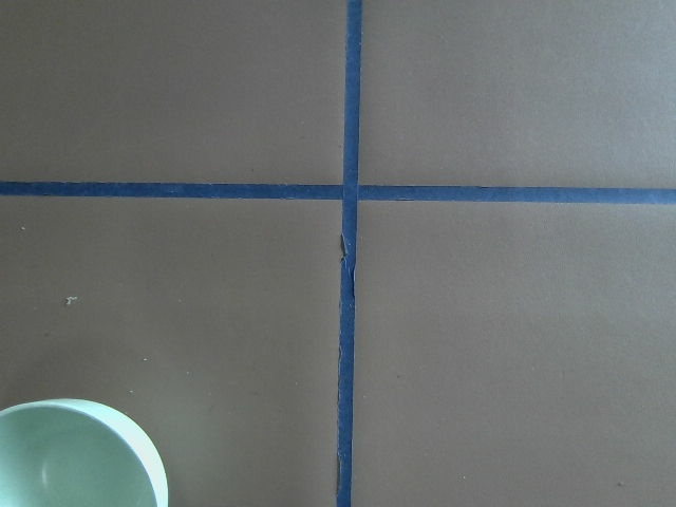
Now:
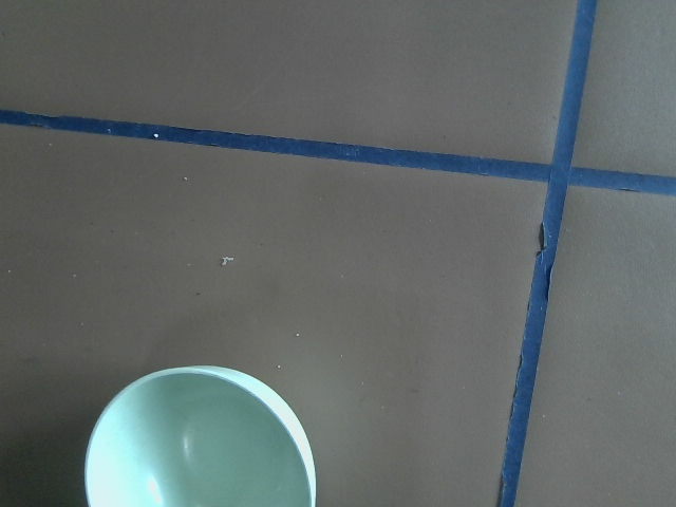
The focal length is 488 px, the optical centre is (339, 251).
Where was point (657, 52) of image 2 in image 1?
[411, 87]
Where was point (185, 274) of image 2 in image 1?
[31, 317]
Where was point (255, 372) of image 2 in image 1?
[107, 400]
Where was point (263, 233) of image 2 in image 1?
[102, 270]
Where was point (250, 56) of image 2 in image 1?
[74, 112]
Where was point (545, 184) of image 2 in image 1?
[340, 201]
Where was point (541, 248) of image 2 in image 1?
[343, 255]
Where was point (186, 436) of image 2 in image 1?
[44, 469]
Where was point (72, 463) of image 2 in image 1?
out of view
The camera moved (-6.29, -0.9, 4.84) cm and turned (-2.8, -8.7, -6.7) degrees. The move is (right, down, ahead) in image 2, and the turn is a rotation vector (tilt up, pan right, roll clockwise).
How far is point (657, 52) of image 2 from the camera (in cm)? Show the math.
In image 1: (411, 87)
Lens distortion: small
With the camera's turn undone = (411, 87) rotated by (2.8, 8.7, 6.7) degrees = (512, 68)
Parallax in x = 512 − 657 = -145 px
Pixels from centre = 512 − 339 = 173 px
Depth = (focal length × move right − pixels from centre × move ahead) / parallax = (488 × (-6.29) − 173 × 4.84) / (-145) = (-3069.52 − 837.32) / (-145) = -3906.84 / (-145) = 26.9 cm
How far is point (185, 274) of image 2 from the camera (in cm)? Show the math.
In image 1: (31, 317)
Lens distortion: small
With the camera's turn undone = (31, 317) rotated by (2.8, 8.7, 6.7) degrees = (123, 259)
Parallax in x = 123 − 185 = -62 px
Pixels from centre = 123 − 339 = -216 px
Depth = (focal length × move right − pixels from centre × move ahead) / parallax = (488 × (-6.29) − (-216) × 4.84) / (-62) = (-3069.52 − (-1045.44)) / (-62) = -2024.08 / (-62) = 32.6 cm
